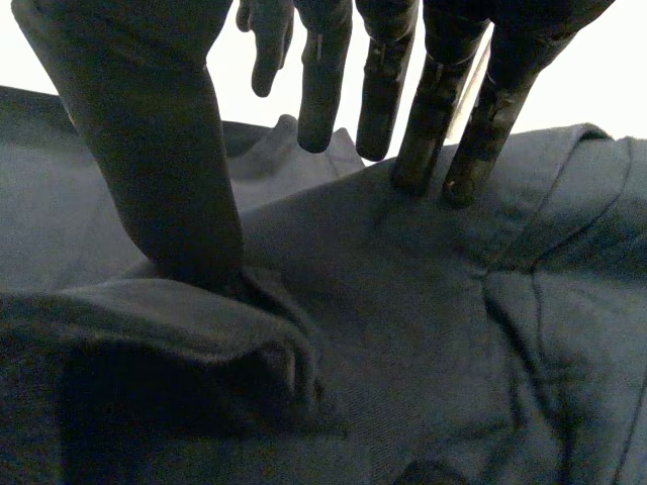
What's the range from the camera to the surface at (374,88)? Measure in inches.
5.6in

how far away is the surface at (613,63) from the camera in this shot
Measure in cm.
57.9cm

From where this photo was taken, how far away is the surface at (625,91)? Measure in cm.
56.3cm

